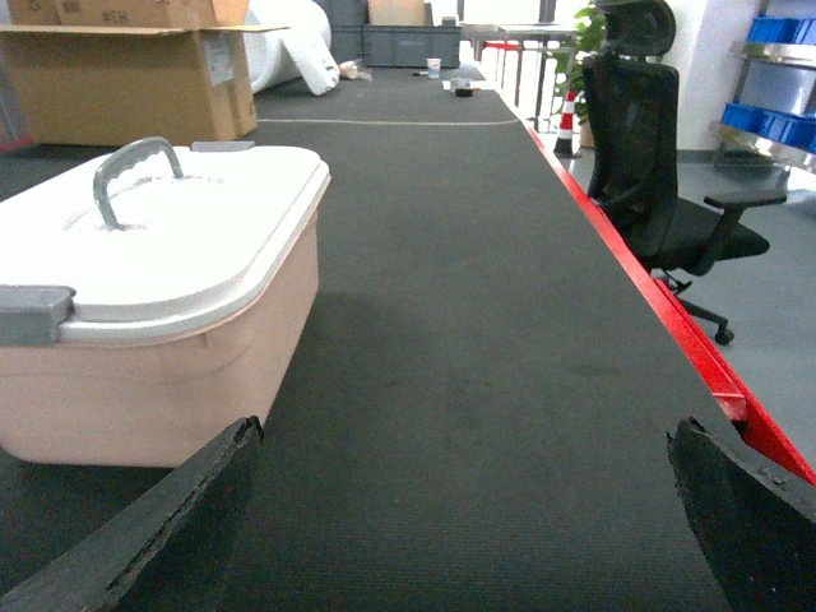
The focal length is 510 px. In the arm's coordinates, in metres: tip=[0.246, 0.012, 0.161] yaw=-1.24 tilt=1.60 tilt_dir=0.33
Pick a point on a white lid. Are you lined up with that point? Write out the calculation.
White lid: at (205, 241)
Going straight down, the gripper lands: below the picture
Offset right in the picture ≈ -0.147 m
Offset up in the picture ≈ 0.233 m
Picture right, in the arm's axes = (cos(yaw), sin(yaw)) = (cos(-1.24), sin(-1.24)) = (0.325, -0.946)
Picture up, in the arm's axes = (-sin(yaw), cos(yaw)) = (0.946, 0.325)
Move = offset right * picture right + offset up * picture up = -0.147 * (0.325, -0.946) + 0.233 * (0.946, 0.325) = (0.173, 0.215) m
New position = tip + move = (0.246, 0.012) + (0.173, 0.215) = (0.419, 0.227) m
Distance to move = sqrt(0.173^2 + 0.215^2) = 0.276 m
Lined up (within 0.02 m)? 0.276 >= 0.02, so no
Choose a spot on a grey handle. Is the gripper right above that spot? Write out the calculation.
Grey handle: at (137, 152)
Going straight down, the gripper lands: below the picture
Offset right in the picture ≈ -0.225 m
Offset up in the picture ≈ 0.320 m
Picture right, in the arm's axes = (cos(yaw), sin(yaw)) = (cos(-1.24), sin(-1.24)) = (0.325, -0.946)
Picture up, in the arm's axes = (-sin(yaw), cos(yaw)) = (0.946, 0.325)
Move = offset right * picture right + offset up * picture up = -0.225 * (0.325, -0.946) + 0.320 * (0.946, 0.325) = (0.230, 0.317) m
New position = tip + move = (0.246, 0.012) + (0.230, 0.317) = (0.476, 0.329) m
Distance to move = sqrt(0.230^2 + 0.317^2) = 0.392 m
Lined up (within 0.02 m)? 0.392 >= 0.02, so no
